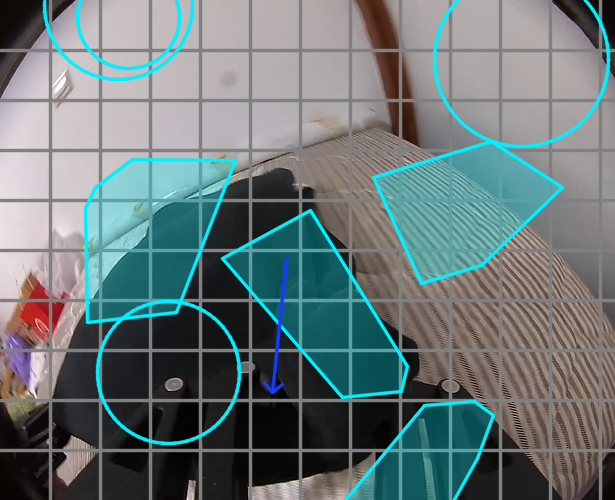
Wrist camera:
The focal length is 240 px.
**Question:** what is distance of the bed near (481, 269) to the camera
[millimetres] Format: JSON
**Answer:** {"value_mm": 179}

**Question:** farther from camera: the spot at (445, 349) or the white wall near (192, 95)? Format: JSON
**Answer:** {"value": "white wall near (192, 95)"}

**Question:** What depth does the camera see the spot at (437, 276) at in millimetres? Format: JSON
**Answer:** {"value_mm": 189}

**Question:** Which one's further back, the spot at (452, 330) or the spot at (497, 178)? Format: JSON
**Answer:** {"value": "spot at (497, 178)"}

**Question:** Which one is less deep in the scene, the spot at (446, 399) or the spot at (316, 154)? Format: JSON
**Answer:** {"value": "spot at (446, 399)"}

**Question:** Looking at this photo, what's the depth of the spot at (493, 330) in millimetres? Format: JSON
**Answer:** {"value_mm": 140}

